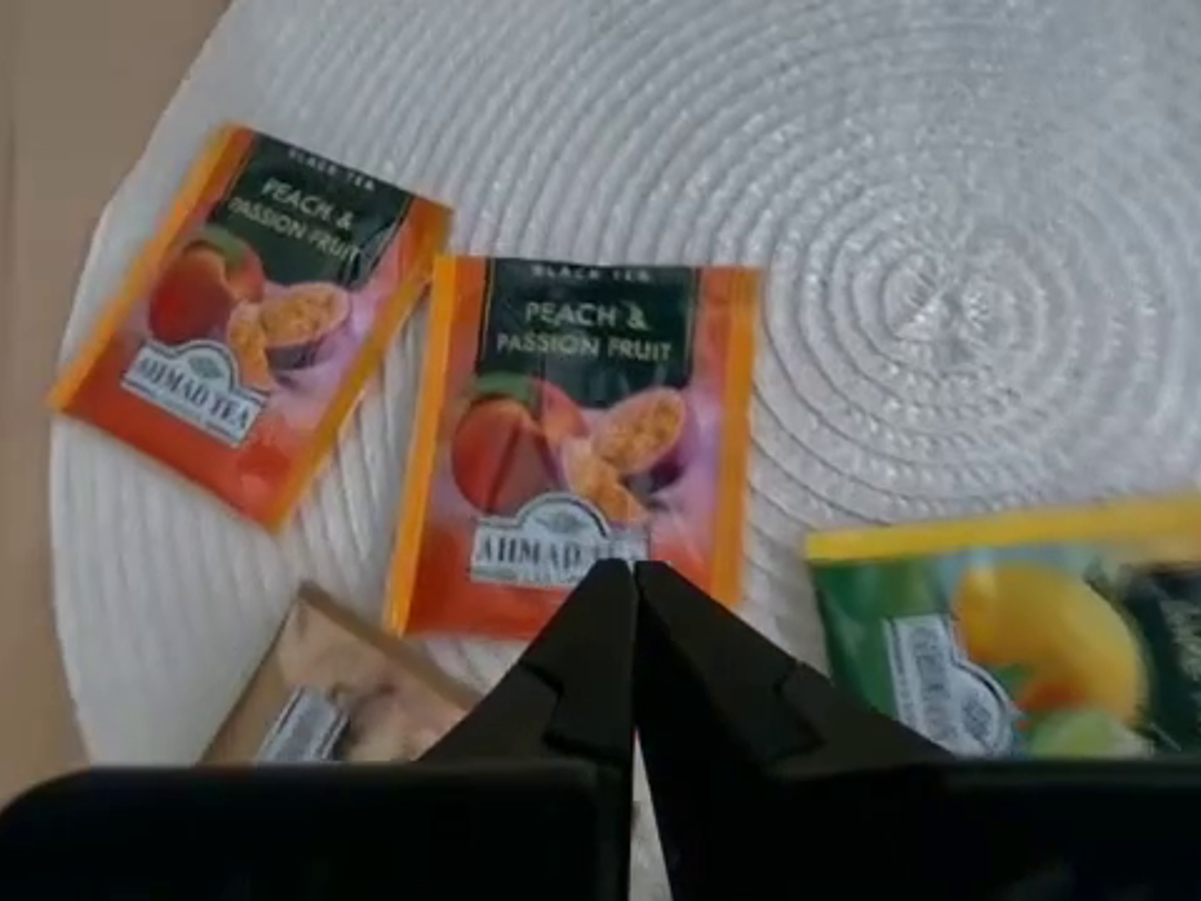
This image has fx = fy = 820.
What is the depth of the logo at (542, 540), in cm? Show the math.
Real size ≈ 3.2 cm
Opposite edges: (474, 540), (646, 540)
Size in pixels = 646 - 474 = 172 px
Depth = focal length * real size / size in pixels = 820 * 3.2 / 172 = 15.3 cm
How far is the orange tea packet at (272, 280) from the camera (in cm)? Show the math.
Real size ≈ 7.3 cm
Opposite edges: (167, 463), (339, 166)
Size in pixels = sqrt((339 - 167)^2 + (463 - 166)^2) = 343 px
Depth = focal length * real size / size in pixels = 820 * 7.3 / 343 = 17.5 cm
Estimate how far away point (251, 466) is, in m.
0.162
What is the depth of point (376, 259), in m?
0.170
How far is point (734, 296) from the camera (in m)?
0.157
